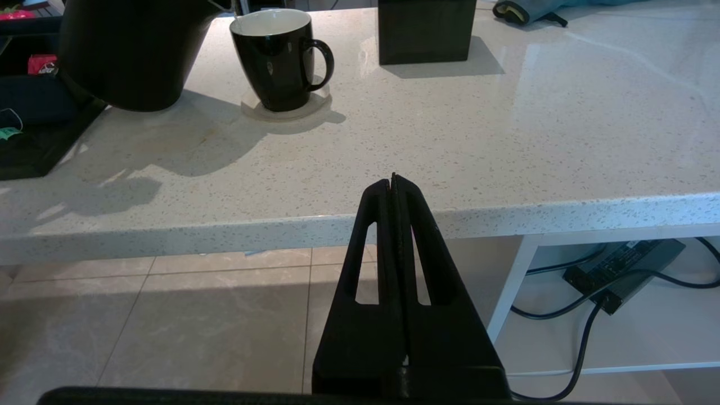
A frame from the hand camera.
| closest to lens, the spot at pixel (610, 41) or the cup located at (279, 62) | the cup located at (279, 62) |
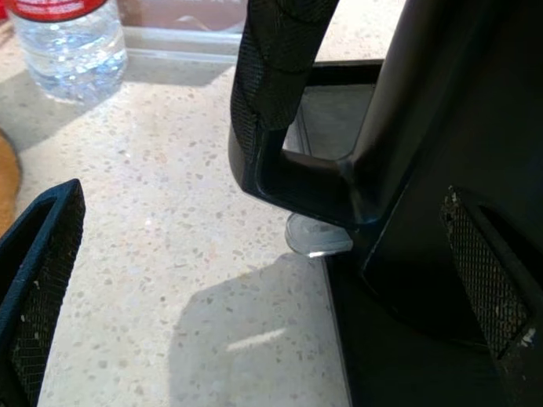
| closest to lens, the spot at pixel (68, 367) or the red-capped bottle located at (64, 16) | the spot at pixel (68, 367) |
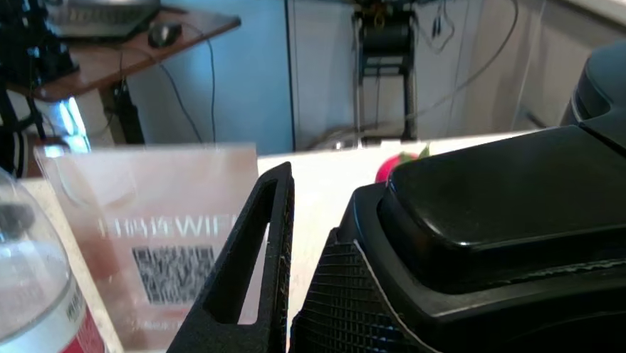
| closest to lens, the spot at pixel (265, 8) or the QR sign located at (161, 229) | the QR sign located at (161, 229) |
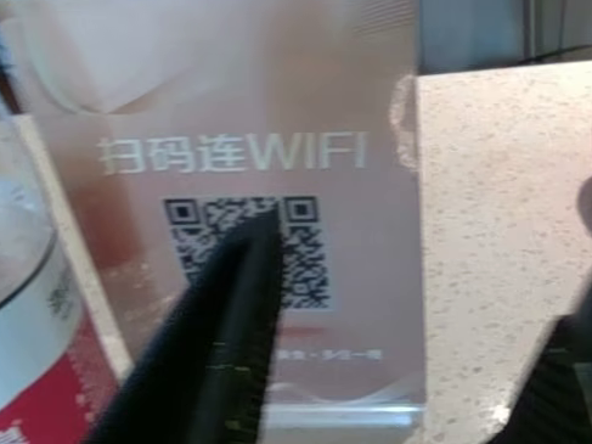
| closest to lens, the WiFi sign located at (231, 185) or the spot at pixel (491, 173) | the WiFi sign located at (231, 185) |
